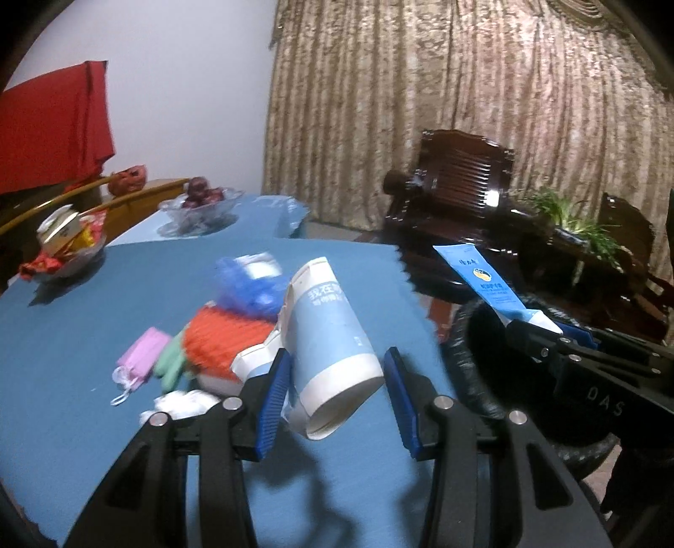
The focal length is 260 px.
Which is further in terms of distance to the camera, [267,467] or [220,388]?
[220,388]

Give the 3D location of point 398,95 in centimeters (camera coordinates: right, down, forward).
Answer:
(49.4, -155.1, 163.8)

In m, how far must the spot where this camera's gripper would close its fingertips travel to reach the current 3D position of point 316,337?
0.02

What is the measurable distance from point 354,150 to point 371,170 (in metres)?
0.23

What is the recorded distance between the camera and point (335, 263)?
0.51 m

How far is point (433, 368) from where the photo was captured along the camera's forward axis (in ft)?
0.97

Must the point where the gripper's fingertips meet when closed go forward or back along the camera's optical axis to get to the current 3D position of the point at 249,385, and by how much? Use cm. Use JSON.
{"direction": "back", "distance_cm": 4.4}

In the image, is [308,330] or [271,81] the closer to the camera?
[308,330]

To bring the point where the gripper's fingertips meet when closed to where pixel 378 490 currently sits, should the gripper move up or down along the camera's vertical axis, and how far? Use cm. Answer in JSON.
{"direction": "down", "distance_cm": 13.8}

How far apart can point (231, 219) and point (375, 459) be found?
0.77 meters

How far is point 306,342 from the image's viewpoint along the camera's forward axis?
0.12m

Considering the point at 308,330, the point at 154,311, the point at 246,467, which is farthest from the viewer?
the point at 154,311

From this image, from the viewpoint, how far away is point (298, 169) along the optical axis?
2.29 meters

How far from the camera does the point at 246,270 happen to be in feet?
0.85

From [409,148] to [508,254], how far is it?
47.52 inches

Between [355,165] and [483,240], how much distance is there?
1308 millimetres

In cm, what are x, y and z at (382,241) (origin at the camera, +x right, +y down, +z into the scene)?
(25.1, -24.9, 140.5)

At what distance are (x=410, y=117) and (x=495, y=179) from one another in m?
0.82

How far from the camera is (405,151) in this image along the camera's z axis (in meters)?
1.82

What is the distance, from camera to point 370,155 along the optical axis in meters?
2.00

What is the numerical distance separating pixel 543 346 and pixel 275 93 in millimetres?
2855

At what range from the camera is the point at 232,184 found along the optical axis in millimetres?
2117

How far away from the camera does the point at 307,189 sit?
2335 millimetres

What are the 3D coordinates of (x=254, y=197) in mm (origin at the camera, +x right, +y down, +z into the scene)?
(-359, -386, 1032)

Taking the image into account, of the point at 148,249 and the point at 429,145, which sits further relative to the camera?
the point at 429,145

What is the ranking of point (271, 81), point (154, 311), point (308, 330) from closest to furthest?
point (308, 330)
point (154, 311)
point (271, 81)

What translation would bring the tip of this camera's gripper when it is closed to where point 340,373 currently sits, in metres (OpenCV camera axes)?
(0.001, 0.001, -0.030)
